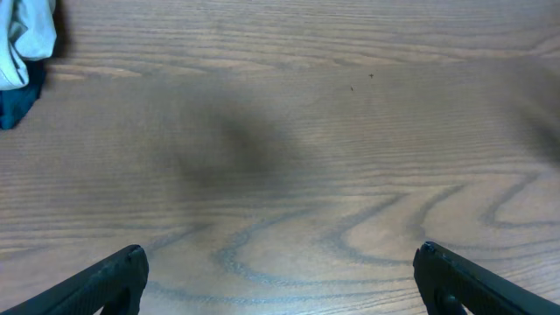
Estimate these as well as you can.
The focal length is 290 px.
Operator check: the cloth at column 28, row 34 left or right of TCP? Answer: left
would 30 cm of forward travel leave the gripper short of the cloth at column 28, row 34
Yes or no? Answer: no
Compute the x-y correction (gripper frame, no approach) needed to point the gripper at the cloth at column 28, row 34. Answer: left: 25.0 cm; up: 6.0 cm
